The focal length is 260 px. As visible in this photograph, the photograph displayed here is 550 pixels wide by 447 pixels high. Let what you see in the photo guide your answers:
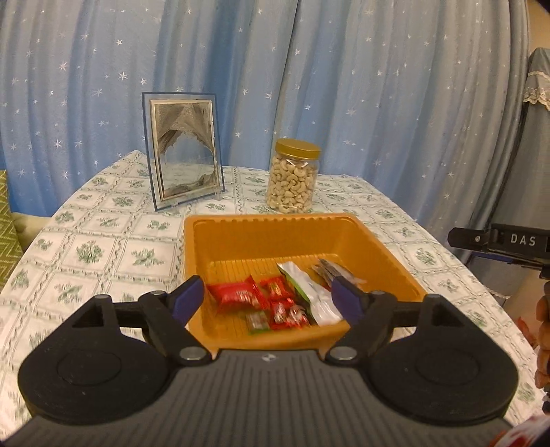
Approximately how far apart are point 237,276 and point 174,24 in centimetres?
70.3

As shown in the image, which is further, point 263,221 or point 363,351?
point 263,221

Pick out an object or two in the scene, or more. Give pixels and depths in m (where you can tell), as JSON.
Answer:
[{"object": "floral tablecloth", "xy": [103, 248], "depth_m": 0.336}, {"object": "dark-printed bar", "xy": [330, 270]}, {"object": "orange plastic tray", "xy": [375, 248], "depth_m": 0.347}]

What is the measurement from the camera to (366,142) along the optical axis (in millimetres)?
794

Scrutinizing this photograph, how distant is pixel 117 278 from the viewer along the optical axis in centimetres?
29.4

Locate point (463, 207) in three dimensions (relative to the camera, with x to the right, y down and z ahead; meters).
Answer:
(1.005, -0.051, 1.039)

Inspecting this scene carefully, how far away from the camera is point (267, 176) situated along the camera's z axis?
0.71m

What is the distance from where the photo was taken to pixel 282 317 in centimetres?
27.1

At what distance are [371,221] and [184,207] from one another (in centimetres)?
40.0

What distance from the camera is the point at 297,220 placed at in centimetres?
38.3

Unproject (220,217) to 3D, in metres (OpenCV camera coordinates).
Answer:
(-0.067, 0.000, 0.354)

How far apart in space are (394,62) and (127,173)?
3.061 ft

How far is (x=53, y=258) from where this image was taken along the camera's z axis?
287 mm

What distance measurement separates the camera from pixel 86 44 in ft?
1.63

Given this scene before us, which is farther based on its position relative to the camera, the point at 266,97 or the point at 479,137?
the point at 479,137

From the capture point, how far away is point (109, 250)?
1.097 feet

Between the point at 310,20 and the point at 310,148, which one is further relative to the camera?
the point at 310,20

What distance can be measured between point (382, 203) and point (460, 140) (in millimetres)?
738
